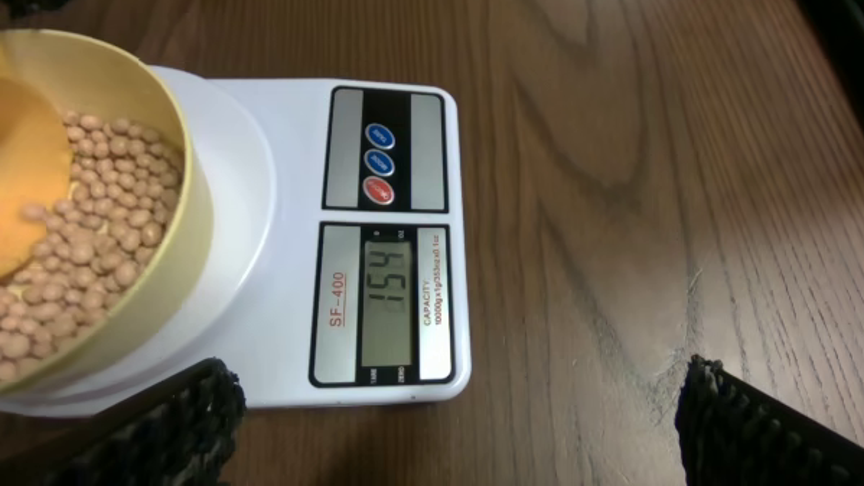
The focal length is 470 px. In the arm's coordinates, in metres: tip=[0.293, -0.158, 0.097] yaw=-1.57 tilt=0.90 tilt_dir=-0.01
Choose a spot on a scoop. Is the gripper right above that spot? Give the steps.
Scoop: pixel (36, 155)
Going straight down, the gripper lands at: (457, 420)
Error right in the image ≈ -0.160 m
Error up in the image ≈ 0.086 m
Image right, in the arm's axes = (cos(yaw), sin(yaw)) = (cos(-1.57), sin(-1.57)) = (0.001, -1.000)
Image up, in the arm's axes = (-sin(yaw), cos(yaw)) = (1.000, 0.001)
Move = error right × image right + error up × image up = -0.160 × (0.001, -1.000) + 0.086 × (1.000, 0.001) = (0.086, 0.160) m
Target = tip + move = (0.293, -0.158) + (0.086, 0.160) = (0.379, 0.002) m
Length of the move = √(0.086² + 0.160²) = 0.182 m
Lined up (within 0.02 m)? 0.182 ≥ 0.02, so no
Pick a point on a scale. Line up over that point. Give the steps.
Scale: pixel (325, 306)
Going straight down, the gripper lands at: (457, 420)
Error right in the image ≈ -0.054 m
Error up in the image ≈ 0.040 m
Image right, in the arm's axes = (cos(yaw), sin(yaw)) = (cos(-1.57), sin(-1.57)) = (0.001, -1.000)
Image up, in the arm's axes = (-sin(yaw), cos(yaw)) = (1.000, 0.001)
Move = error right × image right + error up × image up = -0.054 × (0.001, -1.000) + 0.040 × (1.000, 0.001) = (0.040, 0.054) m
Target = tip + move = (0.293, -0.158) + (0.040, 0.054) = (0.333, -0.104) m
Length of the move = √(0.040² + 0.054²) = 0.067 m
Already lined up (within 0.02 m)? 0.067 ≥ 0.02, so no
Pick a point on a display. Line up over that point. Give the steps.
Display: pixel (390, 261)
Going straight down, the gripper lands at: (457, 420)
Error right in the image ≈ -0.030 m
Error up in the image ≈ 0.061 m
Image right, in the arm's axes = (cos(yaw), sin(yaw)) = (cos(-1.57), sin(-1.57)) = (0.001, -1.000)
Image up, in the arm's axes = (-sin(yaw), cos(yaw)) = (1.000, 0.001)
Move = error right × image right + error up × image up = -0.030 × (0.001, -1.000) + 0.061 × (1.000, 0.001) = (0.061, 0.030) m
Target = tip + move = (0.293, -0.158) + (0.061, 0.030) = (0.354, -0.128) m
Length of the move = √(0.061² + 0.030²) = 0.068 m
Already lined up (within 0.02 m)? 0.068 ≥ 0.02, so no
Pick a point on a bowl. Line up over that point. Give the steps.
Bowl: pixel (88, 75)
Going straight down, the gripper lands at: (457, 420)
Error right in the image ≈ -0.143 m
Error up in the image ≈ 0.116 m
Image right, in the arm's axes = (cos(yaw), sin(yaw)) = (cos(-1.57), sin(-1.57)) = (0.001, -1.000)
Image up, in the arm's axes = (-sin(yaw), cos(yaw)) = (1.000, 0.001)
Move = error right × image right + error up × image up = -0.143 × (0.001, -1.000) + 0.116 × (1.000, 0.001) = (0.116, 0.143) m
Target = tip + move = (0.293, -0.158) + (0.116, 0.143) = (0.409, -0.015) m
Length of the move = √(0.116² + 0.143²) = 0.184 m
Already lined up (within 0.02 m)? 0.184 ≥ 0.02, so no
